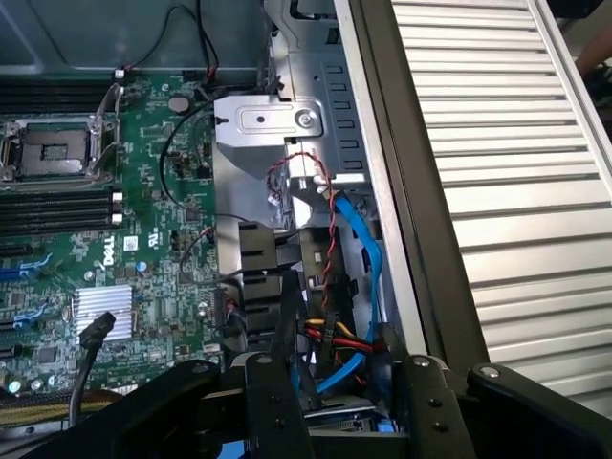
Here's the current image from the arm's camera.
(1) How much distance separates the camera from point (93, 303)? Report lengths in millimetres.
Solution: About 307 mm from the camera.
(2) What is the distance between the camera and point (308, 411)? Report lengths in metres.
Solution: Somewhere near 0.198 m.
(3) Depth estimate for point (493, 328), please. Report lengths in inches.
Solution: The camera is 15.3 in from point (493, 328).
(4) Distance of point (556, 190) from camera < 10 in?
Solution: no
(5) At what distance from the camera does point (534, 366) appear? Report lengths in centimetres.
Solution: 38.0 cm from the camera.
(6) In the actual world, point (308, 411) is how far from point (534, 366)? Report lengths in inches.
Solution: roughly 11.7 in
